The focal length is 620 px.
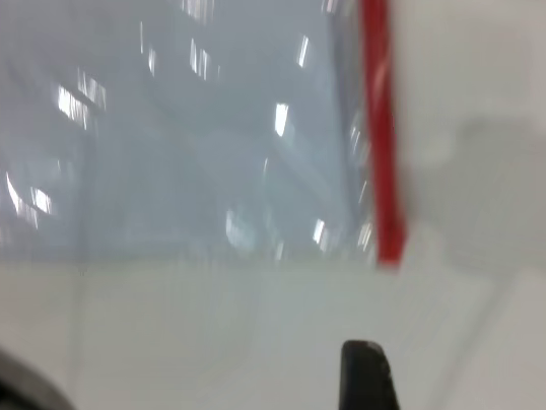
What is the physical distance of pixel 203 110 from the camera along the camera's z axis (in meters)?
0.25

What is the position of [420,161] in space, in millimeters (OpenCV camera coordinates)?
(55, -16, 232)

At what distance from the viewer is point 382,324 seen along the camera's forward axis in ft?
0.85

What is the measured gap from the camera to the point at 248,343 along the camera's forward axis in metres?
0.28

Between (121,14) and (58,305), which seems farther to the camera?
(58,305)

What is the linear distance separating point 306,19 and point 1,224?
0.593 ft

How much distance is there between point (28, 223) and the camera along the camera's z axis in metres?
0.30

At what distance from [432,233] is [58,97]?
16.7cm

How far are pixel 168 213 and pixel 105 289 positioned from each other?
0.186 feet

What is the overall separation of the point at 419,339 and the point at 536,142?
91 mm

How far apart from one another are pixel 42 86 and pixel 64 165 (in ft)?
0.12

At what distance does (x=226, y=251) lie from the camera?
0.27m

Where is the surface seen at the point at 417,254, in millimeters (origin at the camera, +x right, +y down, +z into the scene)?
(57, 19, 245)

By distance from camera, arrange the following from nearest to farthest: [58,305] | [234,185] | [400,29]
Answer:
[400,29] → [234,185] → [58,305]

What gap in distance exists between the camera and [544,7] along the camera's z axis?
0.20 metres

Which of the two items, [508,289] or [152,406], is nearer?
[508,289]

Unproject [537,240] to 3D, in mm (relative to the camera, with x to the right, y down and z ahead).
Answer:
(96, 13, 230)

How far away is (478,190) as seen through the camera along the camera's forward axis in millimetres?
230

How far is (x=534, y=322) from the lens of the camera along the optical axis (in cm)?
24.1

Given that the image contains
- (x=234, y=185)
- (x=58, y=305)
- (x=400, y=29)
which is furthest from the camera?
(x=58, y=305)

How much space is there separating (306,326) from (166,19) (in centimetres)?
14.0

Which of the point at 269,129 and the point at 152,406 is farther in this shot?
the point at 152,406

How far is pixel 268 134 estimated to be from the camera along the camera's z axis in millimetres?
246
